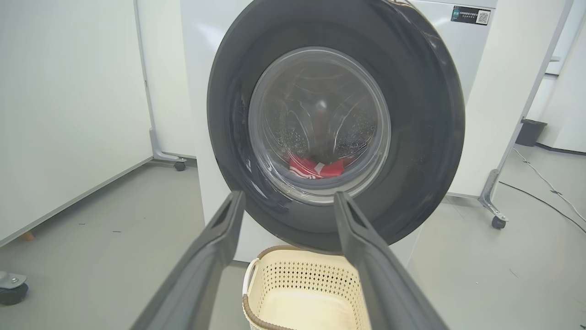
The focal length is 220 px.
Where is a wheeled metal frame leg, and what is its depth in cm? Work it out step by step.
Position in the image: (499, 220)
Endpoints: (487, 178), (496, 228)
Span in the image = sqrt((496 - 487)**2 + (228 - 178)**2) = 51 px
Actual span ~ 23.6 cm
Depth = focal length * actual span / span in the image = 220 * 23.6 / 51 = 101.8 cm
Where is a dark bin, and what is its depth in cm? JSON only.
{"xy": [532, 129], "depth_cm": 226.8}
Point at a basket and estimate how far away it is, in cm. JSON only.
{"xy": [302, 291], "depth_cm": 62.0}
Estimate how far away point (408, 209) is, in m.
0.358
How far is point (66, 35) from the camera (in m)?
0.721
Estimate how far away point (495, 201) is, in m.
1.214
